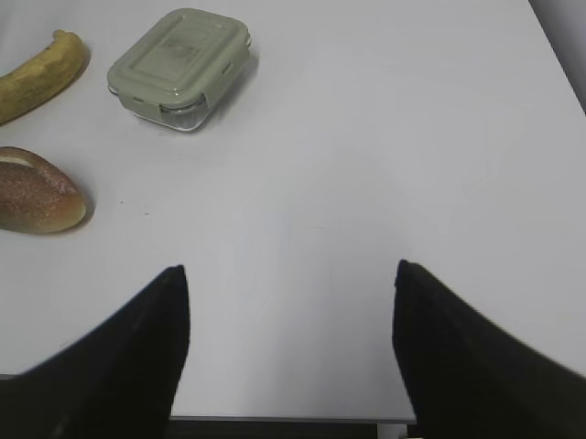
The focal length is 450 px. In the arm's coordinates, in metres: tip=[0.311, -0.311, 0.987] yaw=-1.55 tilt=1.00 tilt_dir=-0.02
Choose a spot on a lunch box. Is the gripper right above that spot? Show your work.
Lunch box: at (179, 67)
Going straight down, the gripper lands at: (266, 418)
Error right in the picture ≈ -0.091 m
Error up in the picture ≈ 0.303 m
Picture right, in the arm's axes = (cos(yaw), sin(yaw)) = (cos(-1.55), sin(-1.55)) = (0.021, -1.000)
Picture up, in the arm's axes = (-sin(yaw), cos(yaw)) = (1.000, 0.021)
Move = error right · picture right + error up · picture up = -0.091 · (0.021, -1.000) + 0.303 · (1.000, 0.021) = (0.301, 0.097) m
New position = tip + move = (0.311, -0.311) + (0.301, 0.097) = (0.612, -0.214) m
Distance to move = √(0.301² + 0.097²) = 0.316 m
Lined up (within 0.02 m)? 0.316 ≥ 0.02, so no
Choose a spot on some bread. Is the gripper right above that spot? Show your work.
Bread: at (37, 192)
Going straight down, the gripper lands at: (266, 418)
Error right in the picture ≈ -0.186 m
Error up in the picture ≈ 0.163 m
Picture right, in the arm's axes = (cos(yaw), sin(yaw)) = (cos(-1.55), sin(-1.55)) = (0.021, -1.000)
Picture up, in the arm's axes = (-sin(yaw), cos(yaw)) = (1.000, 0.021)
Move = error right · picture right + error up · picture up = -0.186 · (0.021, -1.000) + 0.163 · (1.000, 0.021) = (0.159, 0.189) m
New position = tip + move = (0.311, -0.311) + (0.159, 0.189) = (0.470, -0.122) m
Distance to move = √(0.159² + 0.189²) = 0.247 m
Lined up (within 0.02 m)? 0.247 ≥ 0.02, so no
